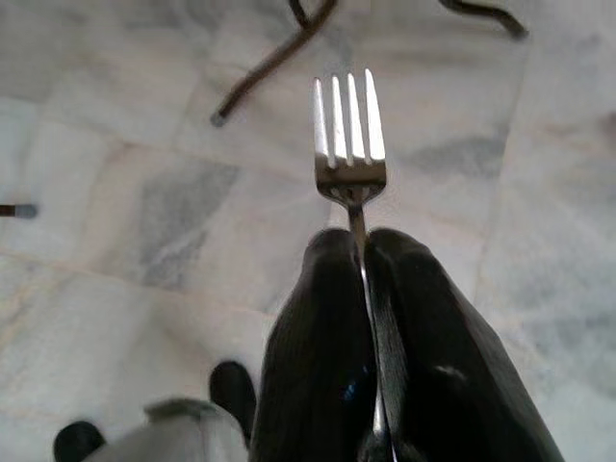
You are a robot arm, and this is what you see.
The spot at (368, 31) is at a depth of 85.0 centimetres.
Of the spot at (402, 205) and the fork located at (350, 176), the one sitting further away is the spot at (402, 205).
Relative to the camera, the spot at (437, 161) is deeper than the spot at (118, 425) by 11.4 centimetres.
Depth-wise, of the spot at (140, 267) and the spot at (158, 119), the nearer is the spot at (140, 267).
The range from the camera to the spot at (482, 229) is 69.0 centimetres.
